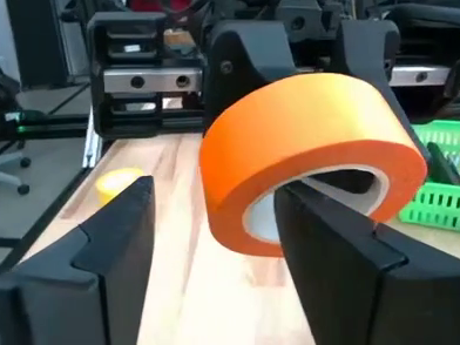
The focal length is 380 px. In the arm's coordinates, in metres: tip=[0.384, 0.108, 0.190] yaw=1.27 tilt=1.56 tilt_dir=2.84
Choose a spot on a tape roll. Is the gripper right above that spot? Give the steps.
Tape roll: at (315, 126)
Spot straight below the gripper: (225, 207)
Offset right in the picture ≈ 0.025 m
Offset up in the picture ≈ -0.006 m, ignoring height (the point only appears above the landing spot because of the viewpoint)
Picture right, in the arm's axes = (cos(yaw), sin(yaw)) = (cos(1.27), sin(1.27)) = (0.296, 0.955)
Picture up, in the arm's axes = (-sin(yaw), cos(yaw)) = (-0.955, 0.296)
Move = offset right × picture right + offset up × picture up = 0.025 × (0.296, 0.955) + (-0.006) × (-0.955, 0.296) = (0.013, 0.022) m
New position = tip + move = (0.384, 0.108) + (0.013, 0.022) = (0.397, 0.130) m
Length of the move = √(0.013² + 0.022²) = 0.026 m
Lined up (within 0.02 m)? 0.026 ≥ 0.02, so no
